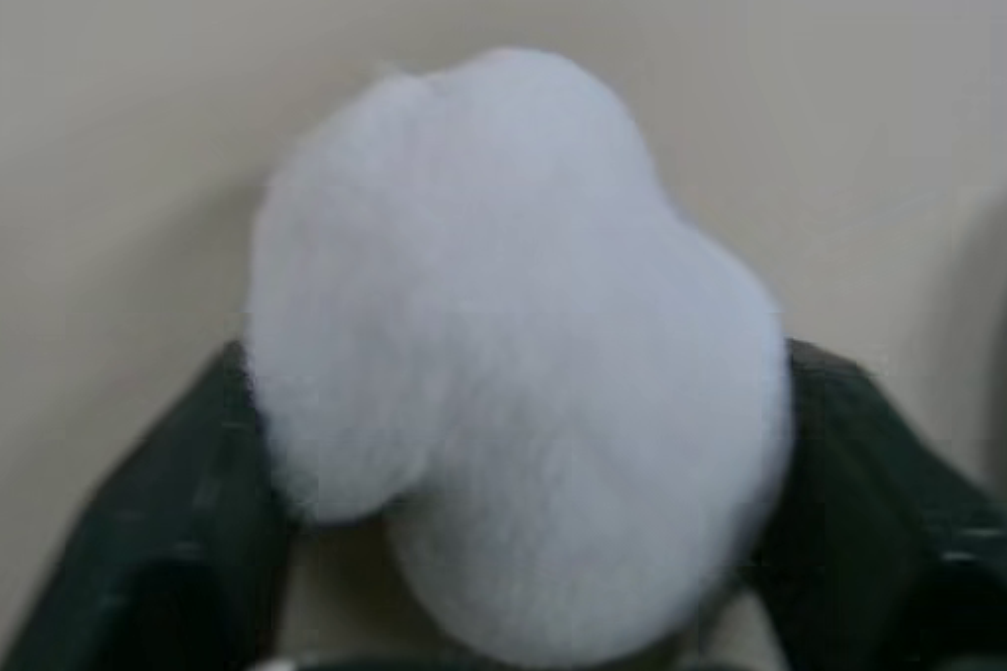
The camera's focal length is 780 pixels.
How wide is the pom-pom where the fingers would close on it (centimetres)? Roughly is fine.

5cm

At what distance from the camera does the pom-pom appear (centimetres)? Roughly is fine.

7cm

